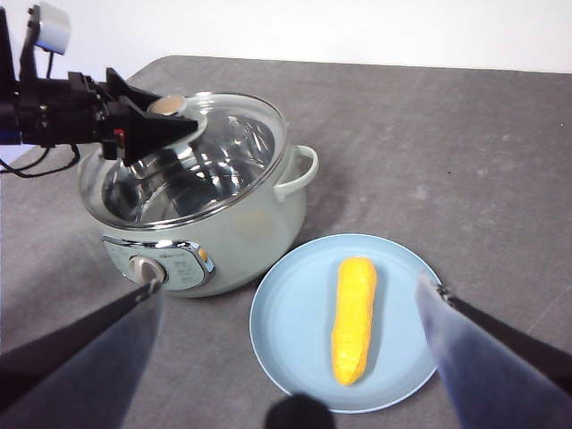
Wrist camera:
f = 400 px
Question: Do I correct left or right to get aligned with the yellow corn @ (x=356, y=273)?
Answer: Confirmed: right.

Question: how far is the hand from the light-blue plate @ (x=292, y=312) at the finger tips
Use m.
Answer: I'd put it at 0.311 metres.

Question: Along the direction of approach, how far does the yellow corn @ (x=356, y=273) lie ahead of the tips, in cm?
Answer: About 24.6 centimetres along the axis.

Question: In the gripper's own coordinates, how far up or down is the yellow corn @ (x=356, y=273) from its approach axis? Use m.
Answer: You'd move 0.134 metres down.

